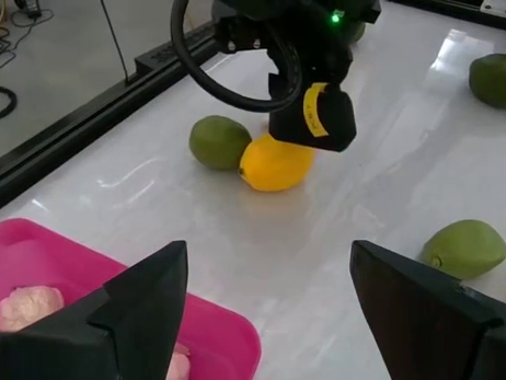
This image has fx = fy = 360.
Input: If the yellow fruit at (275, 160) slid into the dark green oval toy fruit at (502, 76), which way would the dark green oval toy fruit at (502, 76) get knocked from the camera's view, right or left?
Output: right
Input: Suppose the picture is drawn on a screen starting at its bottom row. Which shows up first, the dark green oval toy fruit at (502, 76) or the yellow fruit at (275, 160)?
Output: the yellow fruit
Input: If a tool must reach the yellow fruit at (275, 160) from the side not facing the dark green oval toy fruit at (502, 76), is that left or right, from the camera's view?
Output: left
